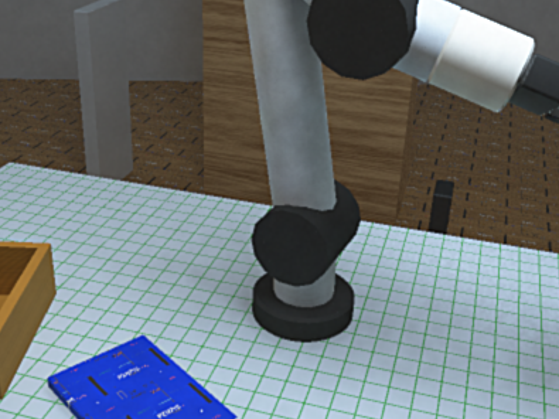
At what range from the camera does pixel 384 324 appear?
945 millimetres

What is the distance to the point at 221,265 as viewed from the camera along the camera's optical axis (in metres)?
1.05

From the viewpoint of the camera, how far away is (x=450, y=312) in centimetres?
97.4

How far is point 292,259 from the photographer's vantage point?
0.87 m

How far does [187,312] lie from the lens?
37.51 inches

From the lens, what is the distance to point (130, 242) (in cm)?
110.0

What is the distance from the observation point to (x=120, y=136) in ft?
9.59

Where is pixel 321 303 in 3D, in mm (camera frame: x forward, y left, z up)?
(917, -51, -113)

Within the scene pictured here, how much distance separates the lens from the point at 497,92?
26.85 inches

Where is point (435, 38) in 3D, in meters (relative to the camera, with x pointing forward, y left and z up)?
(0.678, -0.140, 0.154)

